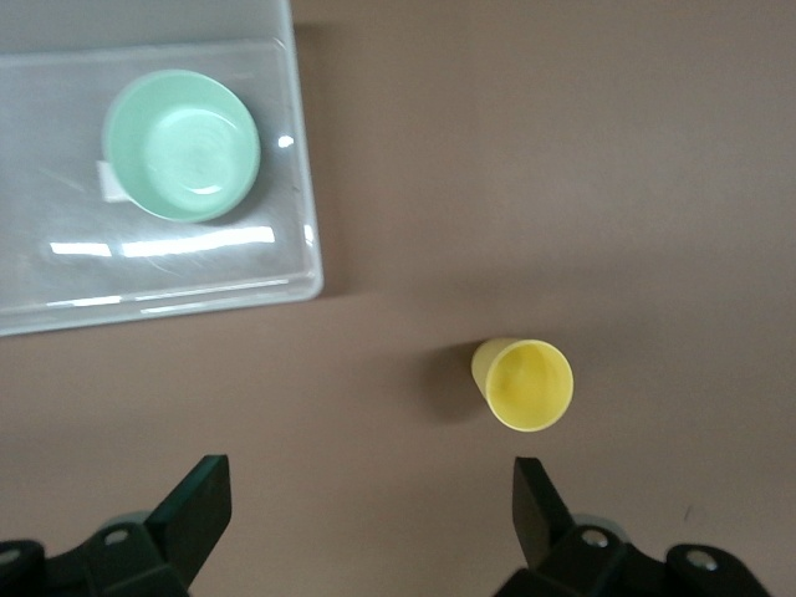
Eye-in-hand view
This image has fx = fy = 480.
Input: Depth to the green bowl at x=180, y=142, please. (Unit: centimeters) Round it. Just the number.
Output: 43
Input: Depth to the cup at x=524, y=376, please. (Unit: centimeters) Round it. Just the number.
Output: 47
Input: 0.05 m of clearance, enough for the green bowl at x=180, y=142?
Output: no
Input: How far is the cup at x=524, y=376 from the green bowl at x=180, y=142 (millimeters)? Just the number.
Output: 388
